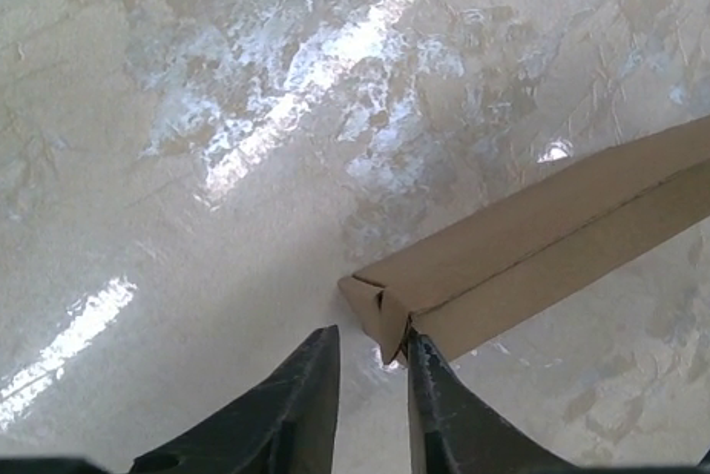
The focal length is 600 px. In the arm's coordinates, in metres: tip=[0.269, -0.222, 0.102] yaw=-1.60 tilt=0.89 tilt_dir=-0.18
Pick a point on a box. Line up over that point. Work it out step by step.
Box: at (499, 266)
Where the gripper would land: (339, 313)
Error right in the picture ≈ 0.035 m
Error up in the picture ≈ 0.019 m
Picture right, in the arm's axes = (cos(yaw), sin(yaw)) = (cos(-1.60), sin(-1.60)) = (-0.029, -1.000)
Picture up, in the arm's axes = (-sin(yaw), cos(yaw)) = (1.000, -0.029)
Move = error right × picture right + error up × picture up = 0.035 × (-0.029, -1.000) + 0.019 × (1.000, -0.029) = (0.018, -0.036) m
Goal = tip + move = (0.269, -0.222) + (0.018, -0.036) = (0.287, -0.258) m
Distance to move = √(0.018² + (-0.036)²) = 0.040 m
Lined up already (within 0.02 m)? 0.040 ≥ 0.02, so no
